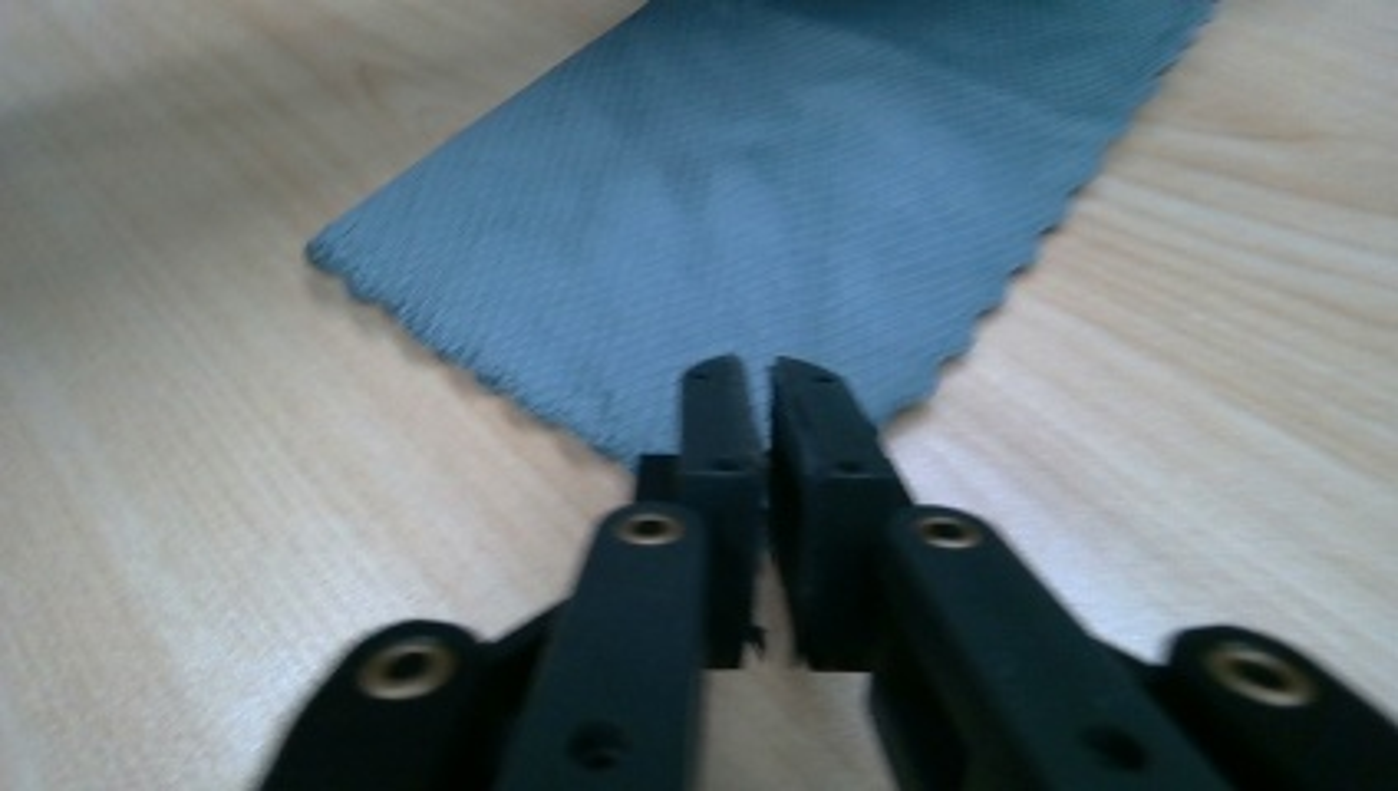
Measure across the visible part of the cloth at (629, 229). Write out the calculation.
Physical span: about 15.6 cm
Endpoints: (328, 229), (1050, 229)
Span in pixels = 1050 - 328 = 722 px
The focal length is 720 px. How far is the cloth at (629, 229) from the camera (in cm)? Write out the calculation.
Depth = focal length * physical span / span in pixels = 720 * 15.6 / 722 = 15.6 cm
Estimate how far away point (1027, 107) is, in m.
0.17
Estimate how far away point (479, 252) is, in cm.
15.4
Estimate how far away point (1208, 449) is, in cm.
11.9
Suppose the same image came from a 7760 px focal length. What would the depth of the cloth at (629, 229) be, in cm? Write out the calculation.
Depth = focal length * physical span / span in pixels = 7760 * 15.6 / 722 = 167.7 cm
